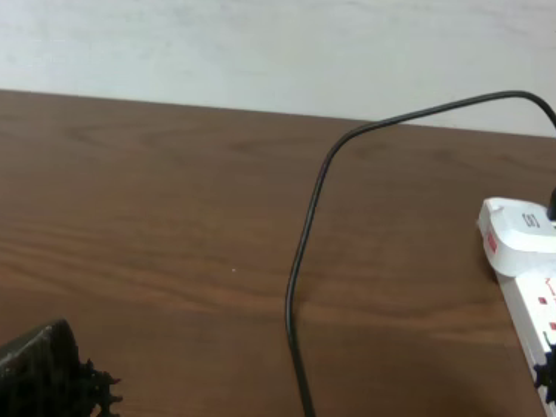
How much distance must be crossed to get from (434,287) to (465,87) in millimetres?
318

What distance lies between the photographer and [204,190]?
460mm

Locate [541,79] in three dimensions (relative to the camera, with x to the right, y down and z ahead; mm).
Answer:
(315, -154, 543)

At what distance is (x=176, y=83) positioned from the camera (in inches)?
24.54

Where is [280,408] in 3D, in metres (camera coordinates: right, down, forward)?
(0.002, 0.111, 0.272)

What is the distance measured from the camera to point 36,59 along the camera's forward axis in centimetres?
63.8

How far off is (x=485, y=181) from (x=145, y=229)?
33.1 centimetres

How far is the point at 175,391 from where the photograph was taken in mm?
281

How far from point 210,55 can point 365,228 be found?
321 millimetres

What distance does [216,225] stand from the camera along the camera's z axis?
41.3 cm

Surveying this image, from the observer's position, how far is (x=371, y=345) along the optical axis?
30.7 cm

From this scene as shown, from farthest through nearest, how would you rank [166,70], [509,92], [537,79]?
[166,70]
[537,79]
[509,92]

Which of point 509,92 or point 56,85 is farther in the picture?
point 56,85

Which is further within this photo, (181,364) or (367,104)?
(367,104)

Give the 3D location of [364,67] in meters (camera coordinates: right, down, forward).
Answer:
(0.106, -0.172, 0.572)

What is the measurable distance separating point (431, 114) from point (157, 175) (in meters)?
0.334

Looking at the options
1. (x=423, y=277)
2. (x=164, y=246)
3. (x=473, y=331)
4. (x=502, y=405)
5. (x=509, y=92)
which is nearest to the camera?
(x=502, y=405)

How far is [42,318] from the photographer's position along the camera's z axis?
0.326 m

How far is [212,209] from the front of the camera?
43.4 centimetres

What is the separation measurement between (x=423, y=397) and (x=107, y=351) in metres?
0.192

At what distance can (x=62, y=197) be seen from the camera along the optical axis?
448 mm
